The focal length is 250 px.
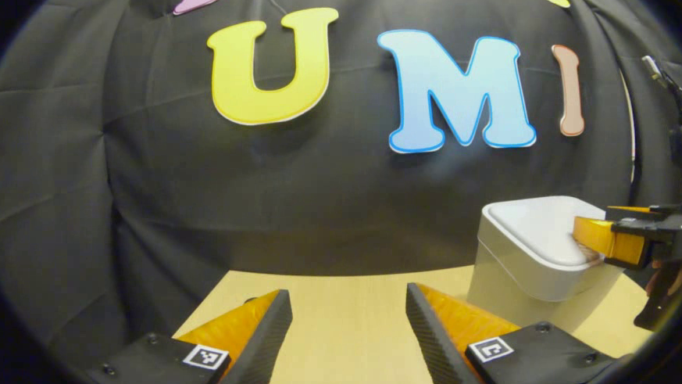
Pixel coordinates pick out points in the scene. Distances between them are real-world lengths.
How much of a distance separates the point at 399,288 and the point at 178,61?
0.957 meters

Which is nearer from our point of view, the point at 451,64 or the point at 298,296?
the point at 451,64

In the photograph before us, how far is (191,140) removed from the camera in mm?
577

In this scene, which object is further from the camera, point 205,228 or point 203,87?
point 205,228

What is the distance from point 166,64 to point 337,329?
93.3 centimetres

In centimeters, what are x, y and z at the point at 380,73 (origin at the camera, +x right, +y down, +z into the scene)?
(9.4, -31.2, 52.0)

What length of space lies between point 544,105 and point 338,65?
579 millimetres

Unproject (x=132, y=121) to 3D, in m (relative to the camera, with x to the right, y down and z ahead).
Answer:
(-0.674, -0.246, 0.567)

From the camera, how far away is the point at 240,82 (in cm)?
53.3

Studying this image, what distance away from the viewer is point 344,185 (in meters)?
0.582

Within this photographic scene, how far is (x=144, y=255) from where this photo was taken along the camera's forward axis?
0.679 m

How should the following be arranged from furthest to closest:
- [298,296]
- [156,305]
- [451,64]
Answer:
[156,305] → [298,296] → [451,64]

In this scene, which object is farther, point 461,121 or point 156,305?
point 156,305

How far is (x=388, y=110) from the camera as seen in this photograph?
1.759 feet

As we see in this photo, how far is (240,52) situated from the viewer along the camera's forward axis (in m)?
0.517

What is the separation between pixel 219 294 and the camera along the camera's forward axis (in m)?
0.576

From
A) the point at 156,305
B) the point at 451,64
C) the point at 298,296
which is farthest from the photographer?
the point at 156,305

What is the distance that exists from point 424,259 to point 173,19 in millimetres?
1167

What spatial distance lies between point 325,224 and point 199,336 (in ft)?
1.731

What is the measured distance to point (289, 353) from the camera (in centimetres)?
39.3

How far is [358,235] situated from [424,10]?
70.3cm

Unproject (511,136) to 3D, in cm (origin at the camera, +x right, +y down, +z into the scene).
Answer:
(42.8, -15.2, 50.9)

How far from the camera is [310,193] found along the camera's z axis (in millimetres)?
592
